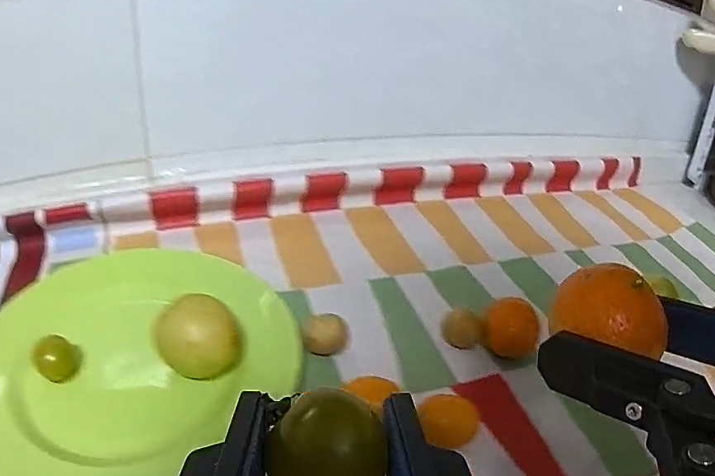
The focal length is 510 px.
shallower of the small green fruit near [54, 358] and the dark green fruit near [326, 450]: dark green fruit
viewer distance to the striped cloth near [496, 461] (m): 0.26
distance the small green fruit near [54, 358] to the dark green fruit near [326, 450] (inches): 9
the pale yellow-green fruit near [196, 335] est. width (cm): 5
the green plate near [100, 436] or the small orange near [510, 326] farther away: small orange
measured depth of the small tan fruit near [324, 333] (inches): 12
